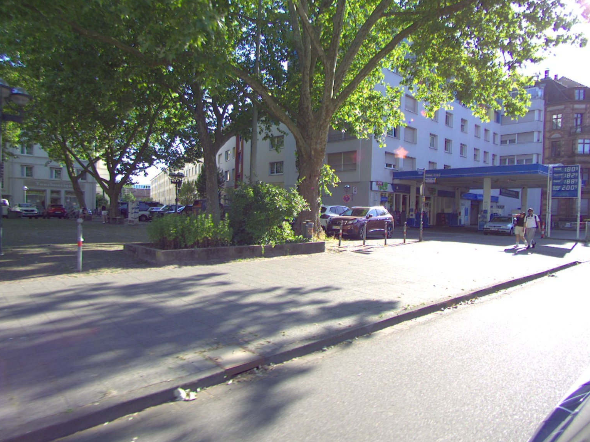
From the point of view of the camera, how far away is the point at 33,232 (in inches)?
549

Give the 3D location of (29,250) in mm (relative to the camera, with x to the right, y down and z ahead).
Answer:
(-6632, 704, 9045)

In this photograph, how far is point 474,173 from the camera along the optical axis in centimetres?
3073

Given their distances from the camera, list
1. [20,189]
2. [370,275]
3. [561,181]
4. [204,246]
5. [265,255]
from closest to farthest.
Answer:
1. [370,275]
2. [204,246]
3. [265,255]
4. [561,181]
5. [20,189]

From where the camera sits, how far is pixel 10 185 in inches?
1884

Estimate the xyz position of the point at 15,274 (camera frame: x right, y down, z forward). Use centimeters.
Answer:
(-504, 93, 649)

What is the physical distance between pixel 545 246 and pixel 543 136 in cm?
4257

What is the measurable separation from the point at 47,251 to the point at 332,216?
13.1 metres

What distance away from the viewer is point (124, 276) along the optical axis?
686 centimetres

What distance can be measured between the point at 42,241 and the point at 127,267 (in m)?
5.42

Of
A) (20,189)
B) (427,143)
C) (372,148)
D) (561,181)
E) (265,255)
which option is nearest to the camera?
(265,255)

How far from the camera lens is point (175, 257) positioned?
28.2 feet

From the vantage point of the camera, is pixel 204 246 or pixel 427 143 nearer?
pixel 204 246

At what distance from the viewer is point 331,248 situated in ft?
42.2

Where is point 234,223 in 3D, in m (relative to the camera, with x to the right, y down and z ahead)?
(-1.82, 0.08, 11.31)

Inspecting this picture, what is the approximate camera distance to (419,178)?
1436 inches

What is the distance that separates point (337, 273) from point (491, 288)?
10.2 feet

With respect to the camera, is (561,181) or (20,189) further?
(20,189)

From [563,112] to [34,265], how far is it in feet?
202

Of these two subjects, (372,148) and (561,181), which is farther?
(372,148)

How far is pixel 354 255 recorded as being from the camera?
37.7 feet

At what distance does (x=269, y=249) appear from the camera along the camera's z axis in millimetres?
10714

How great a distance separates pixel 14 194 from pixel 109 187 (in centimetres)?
2706
